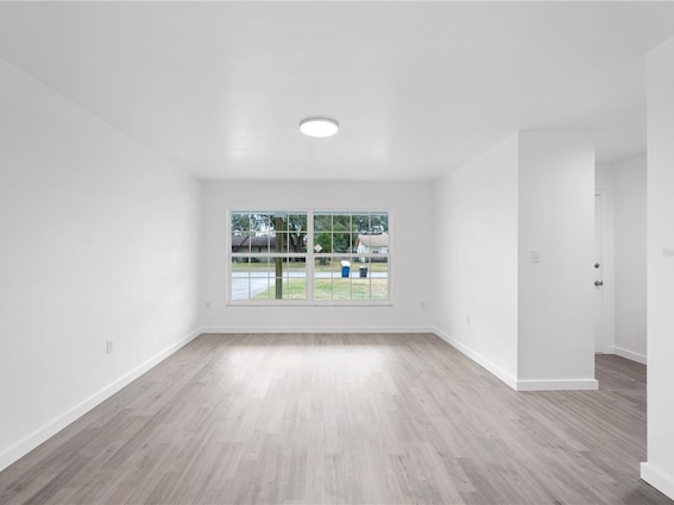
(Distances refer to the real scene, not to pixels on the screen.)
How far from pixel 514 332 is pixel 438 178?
3082 millimetres

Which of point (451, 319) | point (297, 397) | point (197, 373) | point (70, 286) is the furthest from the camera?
point (451, 319)

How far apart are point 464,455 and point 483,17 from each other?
2.50 metres

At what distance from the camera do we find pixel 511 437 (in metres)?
2.83

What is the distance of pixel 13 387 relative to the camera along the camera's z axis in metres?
2.38

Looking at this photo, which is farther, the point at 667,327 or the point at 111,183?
the point at 111,183

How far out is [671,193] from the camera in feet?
7.17

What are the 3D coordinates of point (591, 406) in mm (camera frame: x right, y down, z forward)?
(2134, 1298, 3432)

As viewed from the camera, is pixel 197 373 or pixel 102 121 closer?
pixel 102 121

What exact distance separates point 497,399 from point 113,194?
3922mm

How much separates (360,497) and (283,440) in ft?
2.61

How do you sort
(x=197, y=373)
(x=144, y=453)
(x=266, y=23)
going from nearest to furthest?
(x=266, y=23) → (x=144, y=453) → (x=197, y=373)

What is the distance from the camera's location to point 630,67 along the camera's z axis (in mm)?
2516

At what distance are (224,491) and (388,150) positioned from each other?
3602mm

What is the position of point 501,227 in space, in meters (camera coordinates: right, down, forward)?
(1.71, -0.26, 4.24)

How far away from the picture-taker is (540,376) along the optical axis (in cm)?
387

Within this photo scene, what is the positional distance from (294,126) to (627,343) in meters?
4.85

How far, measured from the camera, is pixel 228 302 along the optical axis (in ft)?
21.2

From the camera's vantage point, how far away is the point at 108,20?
1.93m

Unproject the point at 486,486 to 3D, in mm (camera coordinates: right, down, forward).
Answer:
(821, 1287, 2227)

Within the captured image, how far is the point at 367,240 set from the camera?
6723mm

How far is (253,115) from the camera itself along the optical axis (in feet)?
10.9

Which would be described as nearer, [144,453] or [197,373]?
[144,453]
